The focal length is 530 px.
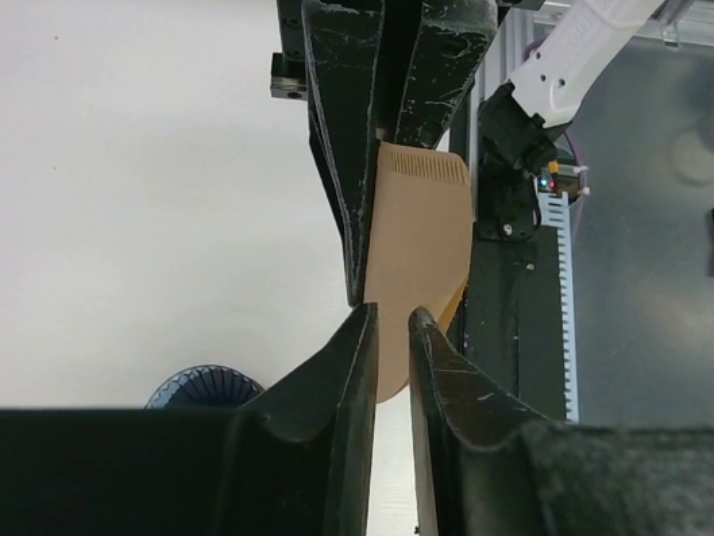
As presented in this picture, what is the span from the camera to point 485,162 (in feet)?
2.072

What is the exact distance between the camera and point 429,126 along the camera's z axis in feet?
0.552

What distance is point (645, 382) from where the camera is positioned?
0.579 m

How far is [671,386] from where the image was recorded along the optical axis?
0.578 metres

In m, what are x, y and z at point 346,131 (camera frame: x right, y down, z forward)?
(-0.003, -0.044, 0.169)

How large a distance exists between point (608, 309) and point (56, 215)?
65.4 centimetres

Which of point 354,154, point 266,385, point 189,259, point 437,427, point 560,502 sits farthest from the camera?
point 189,259

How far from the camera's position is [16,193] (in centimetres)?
63.2

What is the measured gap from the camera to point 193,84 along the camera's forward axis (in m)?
0.694

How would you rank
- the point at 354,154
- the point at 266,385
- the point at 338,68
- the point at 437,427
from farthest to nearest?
the point at 266,385 → the point at 354,154 → the point at 338,68 → the point at 437,427

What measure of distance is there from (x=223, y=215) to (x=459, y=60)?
1.708ft

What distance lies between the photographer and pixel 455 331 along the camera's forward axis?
1.957ft

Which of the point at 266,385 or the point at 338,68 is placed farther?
the point at 266,385

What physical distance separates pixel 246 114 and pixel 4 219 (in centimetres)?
30.3

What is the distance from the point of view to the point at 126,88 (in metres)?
0.687

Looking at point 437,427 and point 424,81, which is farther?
point 424,81

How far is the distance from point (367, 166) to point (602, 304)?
52.5cm

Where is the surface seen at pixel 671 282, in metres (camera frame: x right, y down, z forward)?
(0.384, 0.018, 0.620)

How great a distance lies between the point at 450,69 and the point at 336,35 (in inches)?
1.33

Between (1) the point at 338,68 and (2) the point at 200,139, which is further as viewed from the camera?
(2) the point at 200,139

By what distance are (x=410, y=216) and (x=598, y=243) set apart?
1.795 feet

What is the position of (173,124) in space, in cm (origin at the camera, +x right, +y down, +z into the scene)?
(-23.1, -18.1, 67.2)

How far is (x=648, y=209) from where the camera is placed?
65.2cm
